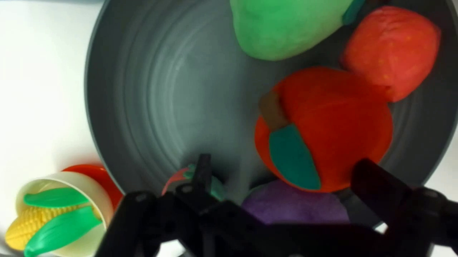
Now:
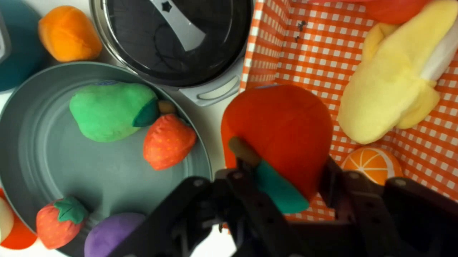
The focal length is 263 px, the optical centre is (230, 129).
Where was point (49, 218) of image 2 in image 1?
hidden
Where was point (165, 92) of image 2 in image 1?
out of view
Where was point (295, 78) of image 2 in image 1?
out of view
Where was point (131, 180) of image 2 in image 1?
hidden
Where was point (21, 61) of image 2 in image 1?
out of view
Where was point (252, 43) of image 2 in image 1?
out of view
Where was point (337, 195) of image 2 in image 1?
on the gripper
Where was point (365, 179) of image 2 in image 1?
on the gripper
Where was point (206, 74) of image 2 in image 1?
out of view
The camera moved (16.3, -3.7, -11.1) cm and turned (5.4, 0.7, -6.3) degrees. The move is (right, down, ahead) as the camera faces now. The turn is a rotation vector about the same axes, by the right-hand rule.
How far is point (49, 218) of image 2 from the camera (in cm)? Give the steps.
Same point in image 1: hidden, so can't triangulate
Depth ≈ 29.8 cm
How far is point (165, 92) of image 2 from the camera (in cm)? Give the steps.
Same point in image 1: out of view, so can't triangulate
Depth ≈ 25.8 cm
